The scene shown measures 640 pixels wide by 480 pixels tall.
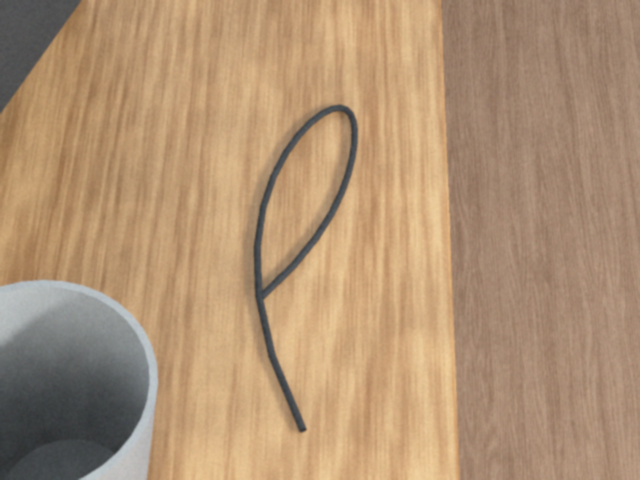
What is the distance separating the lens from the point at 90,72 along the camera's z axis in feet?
2.363

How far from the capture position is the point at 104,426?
0.579m

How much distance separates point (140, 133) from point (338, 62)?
11.3 cm

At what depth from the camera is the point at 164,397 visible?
61.0 centimetres

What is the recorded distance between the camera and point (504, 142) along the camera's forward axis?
165.7cm

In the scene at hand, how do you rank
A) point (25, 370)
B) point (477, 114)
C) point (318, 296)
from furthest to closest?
point (477, 114) → point (318, 296) → point (25, 370)

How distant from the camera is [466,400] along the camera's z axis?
4.762 feet

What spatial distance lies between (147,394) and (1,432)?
0.093 meters

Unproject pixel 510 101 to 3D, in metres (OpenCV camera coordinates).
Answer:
(0.236, -0.172, 1.696)

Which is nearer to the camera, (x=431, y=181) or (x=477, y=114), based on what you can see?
(x=431, y=181)

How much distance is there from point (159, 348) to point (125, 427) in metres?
0.066

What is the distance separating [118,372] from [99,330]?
21 mm

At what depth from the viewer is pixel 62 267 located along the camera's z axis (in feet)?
2.128

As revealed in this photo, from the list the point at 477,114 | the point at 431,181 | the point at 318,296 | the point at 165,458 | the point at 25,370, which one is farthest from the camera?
the point at 477,114

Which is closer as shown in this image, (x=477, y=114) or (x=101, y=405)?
(x=101, y=405)

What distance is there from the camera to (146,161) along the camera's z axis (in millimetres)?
687

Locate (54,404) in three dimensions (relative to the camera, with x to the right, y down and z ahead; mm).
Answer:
(-111, 69, 573)

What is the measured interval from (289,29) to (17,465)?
0.937 feet

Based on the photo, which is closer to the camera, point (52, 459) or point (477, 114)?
point (52, 459)

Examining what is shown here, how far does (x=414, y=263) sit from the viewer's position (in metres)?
0.655

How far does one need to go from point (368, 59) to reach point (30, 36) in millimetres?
177

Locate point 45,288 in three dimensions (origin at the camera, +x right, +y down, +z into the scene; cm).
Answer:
(-10.4, 1.8, 52.0)

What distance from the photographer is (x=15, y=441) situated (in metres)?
0.577
